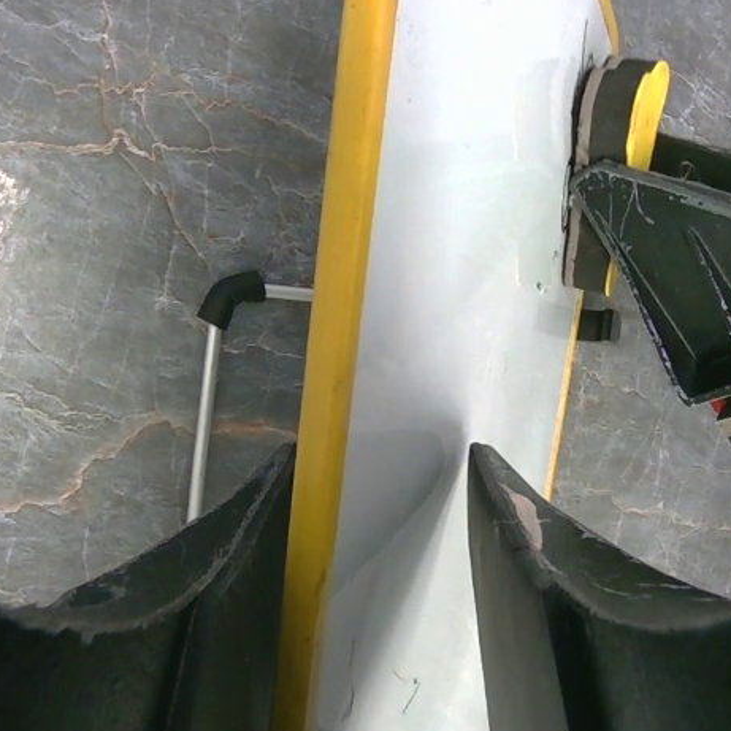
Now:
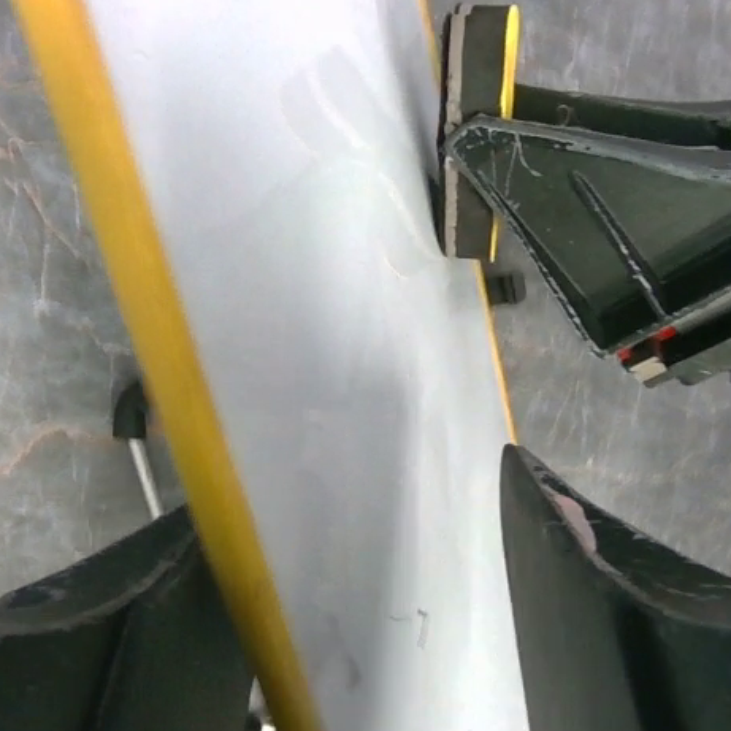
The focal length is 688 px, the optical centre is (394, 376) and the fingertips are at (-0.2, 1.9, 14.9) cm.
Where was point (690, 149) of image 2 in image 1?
out of view
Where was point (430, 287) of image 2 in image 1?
[529, 311]
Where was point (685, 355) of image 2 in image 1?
out of view
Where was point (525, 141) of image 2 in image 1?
[642, 190]
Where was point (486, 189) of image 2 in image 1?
[601, 229]
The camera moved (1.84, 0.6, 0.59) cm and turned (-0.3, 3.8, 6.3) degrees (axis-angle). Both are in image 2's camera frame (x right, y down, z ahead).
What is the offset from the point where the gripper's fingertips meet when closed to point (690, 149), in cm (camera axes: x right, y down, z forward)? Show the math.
In image 1: out of view, so can't triangulate
Depth ≈ 18.5 cm
Right of the camera = (x - centre x) · depth / focal length = (690 - 394) · 18.5 / 688 = 8.0 cm
Down from the camera = (y - centre y) · depth / focal length = (149 - 376) · 18.5 / 688 = -6.1 cm
From the fingertips = (right, down, depth) - fingertips = (8.0, -6.1, 18.5) - (-0.2, 1.9, 14.9) = (8.2, -8.0, 3.6) cm
Would the fingertips close on that exact spot? no
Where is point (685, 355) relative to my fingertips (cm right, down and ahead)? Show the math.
In image 1: out of view, so can't triangulate
Depth ≈ 20.2 cm
Right of the camera = (x - centre x) · depth / focal length = (685 - 394) · 20.2 / 688 = 8.5 cm
Down from the camera = (y - centre y) · depth / focal length = (355 - 376) · 20.2 / 688 = -0.6 cm
From the fingertips = (right, down, depth) - fingertips = (8.5, -0.6, 20.2) - (-0.2, 1.9, 14.9) = (8.7, -2.5, 5.3) cm
Would the fingertips close on that exact spot? no
